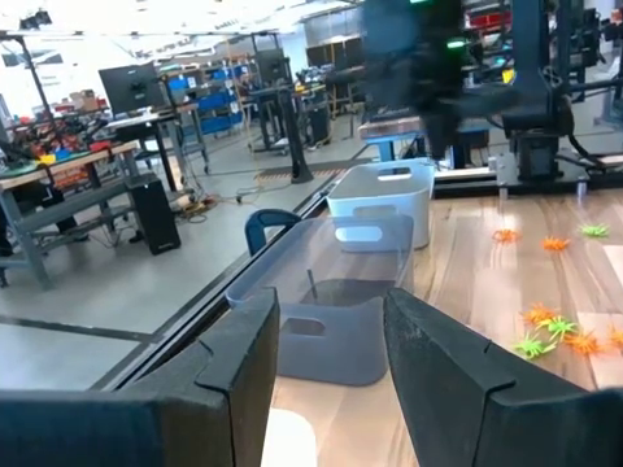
the green spider at (558, 324) position wrt fingertips: 21.9 cm to the right / 14.3 cm down / 22.3 cm forward
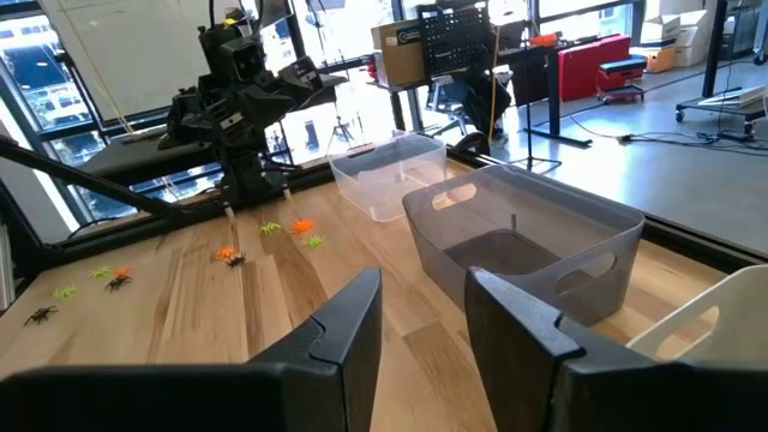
the white bin at (735, 342) position wrt fingertips: 20.4 cm to the right / 10.2 cm down / 10.2 cm forward
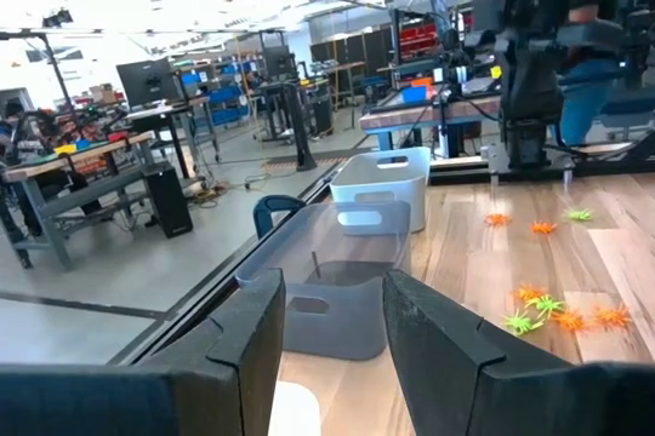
the green spider at (519, 325) position wrt fingertips: 18.2 cm to the right / 14.9 cm down / 19.9 cm forward
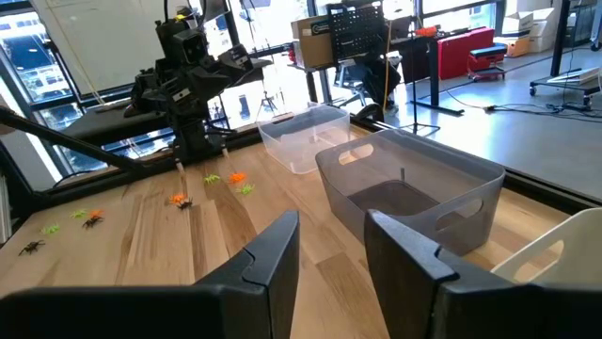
the white bin at (576, 269) position wrt fingertips: 20.4 cm to the right / 10.3 cm down / 10.2 cm forward
